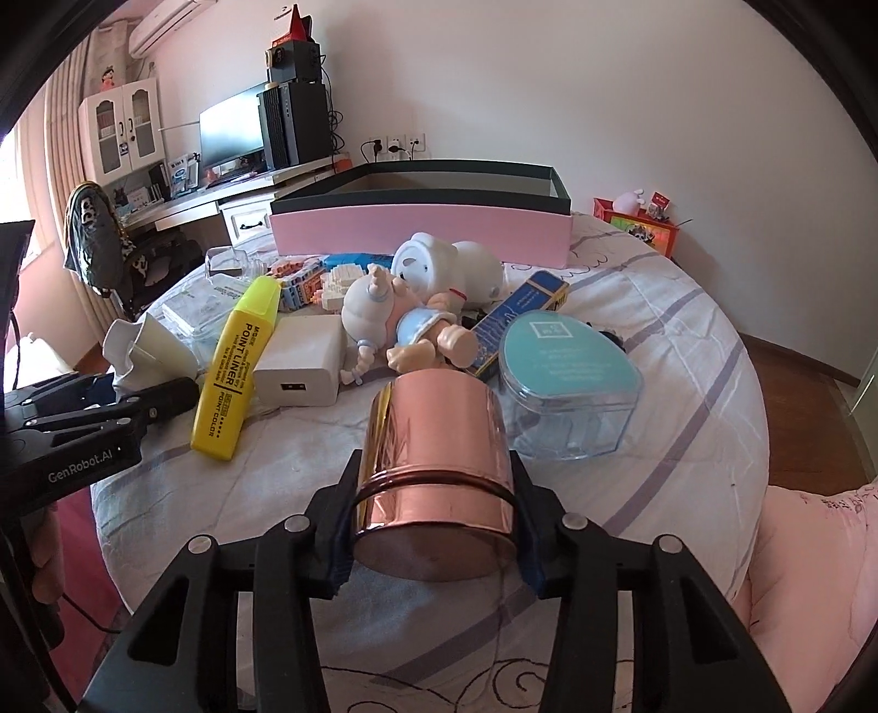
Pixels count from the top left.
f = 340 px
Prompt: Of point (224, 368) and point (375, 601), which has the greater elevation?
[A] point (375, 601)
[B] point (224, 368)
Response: B

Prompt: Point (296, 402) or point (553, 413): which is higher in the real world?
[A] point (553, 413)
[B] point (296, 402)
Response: A

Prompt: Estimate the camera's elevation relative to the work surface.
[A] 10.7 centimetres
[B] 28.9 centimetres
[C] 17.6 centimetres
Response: A

